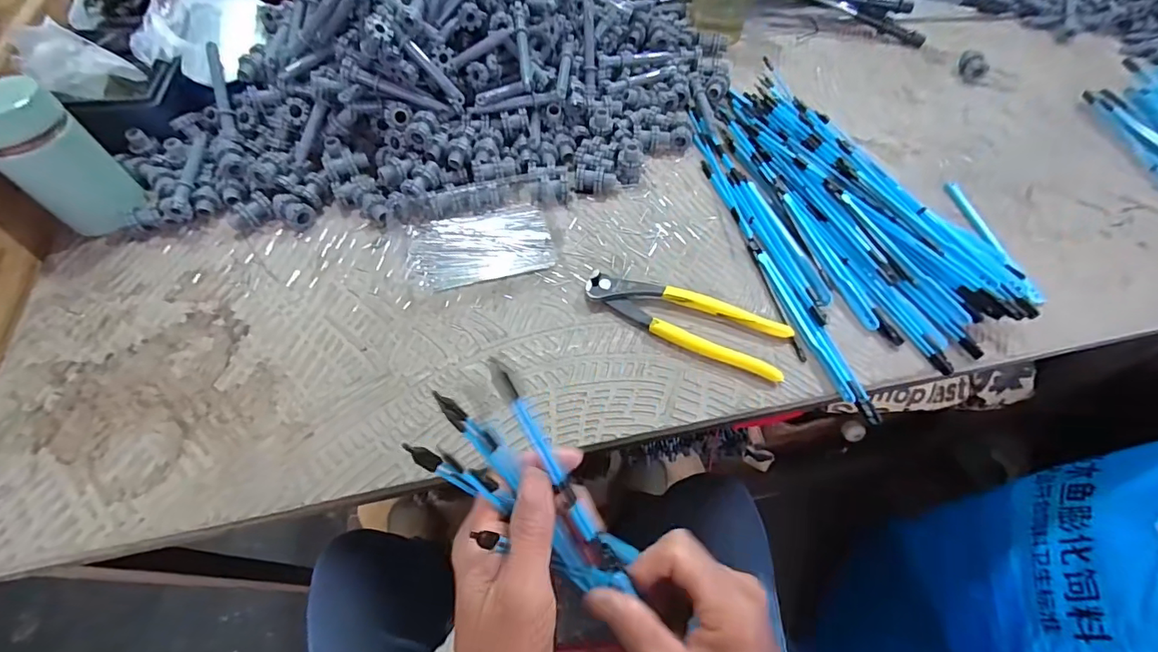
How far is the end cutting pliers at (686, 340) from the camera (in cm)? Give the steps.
Opposite edges: (586, 295), (780, 370)
True size across the view ≈ 17.0 cm
Size in pixels = sqrt((780 - 586)^2 + (370 - 295)^2) = 208 px
Focal length ≈ 490 px
Depth = focal length * true size / size in pixels = 490 * 17.0 / 208 = 40.0 cm
